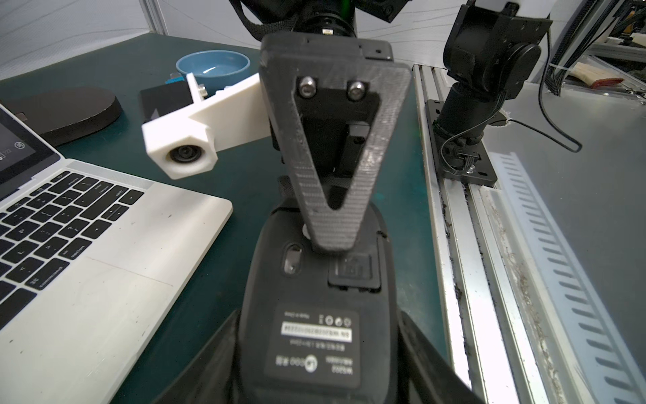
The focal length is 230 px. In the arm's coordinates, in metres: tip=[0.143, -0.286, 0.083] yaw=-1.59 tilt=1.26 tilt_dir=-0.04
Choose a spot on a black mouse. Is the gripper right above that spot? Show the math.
Black mouse: at (315, 314)
Spot straight below the gripper: (320, 324)
Offset right in the picture ≈ -0.004 m
Offset up in the picture ≈ -0.005 m (as if seen from straight overhead; perspective puts the point's pixel above the landing spot)
Picture right, in the arm's axes = (cos(yaw), sin(yaw)) = (cos(-1.59), sin(-1.59)) = (-0.019, -1.000)
Picture up, in the arm's axes = (-sin(yaw), cos(yaw)) = (1.000, -0.019)
Move = offset right * picture right + offset up * picture up = -0.004 * (-0.019, -1.000) + (-0.005) * (1.000, -0.019) = (-0.005, 0.004) m
New position = tip + move = (0.143, -0.286) + (-0.005, 0.004) = (0.138, -0.282) m
Distance to move = sqrt((-0.005)^2 + 0.004^2) = 0.006 m
Lined up (within 0.02 m)? 0.006 < 0.02, so yes
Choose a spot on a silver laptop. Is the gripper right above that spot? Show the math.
Silver laptop: at (105, 280)
Spot straight below the gripper: (320, 324)
Offset right in the picture ≈ -0.158 m
Offset up in the picture ≈ 0.047 m
Picture right, in the arm's axes = (cos(yaw), sin(yaw)) = (cos(-1.59), sin(-1.59)) = (-0.019, -1.000)
Picture up, in the arm's axes = (-sin(yaw), cos(yaw)) = (1.000, -0.019)
Move = offset right * picture right + offset up * picture up = -0.158 * (-0.019, -1.000) + 0.047 * (1.000, -0.019) = (0.050, 0.157) m
New position = tip + move = (0.143, -0.286) + (0.050, 0.157) = (0.193, -0.129) m
Distance to move = sqrt(0.050^2 + 0.157^2) = 0.165 m
Lined up (within 0.02 m)? 0.165 >= 0.02, so no
